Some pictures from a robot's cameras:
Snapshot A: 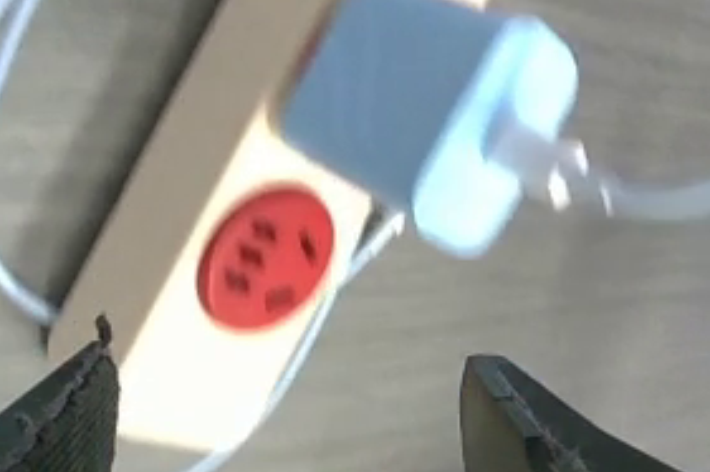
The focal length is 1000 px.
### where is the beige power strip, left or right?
left

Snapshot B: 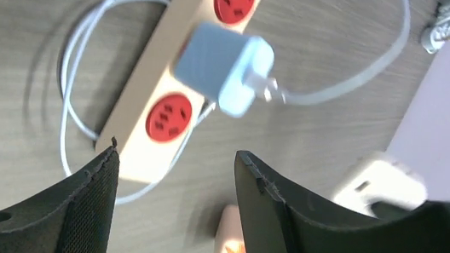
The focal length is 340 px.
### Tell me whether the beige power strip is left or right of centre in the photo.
left

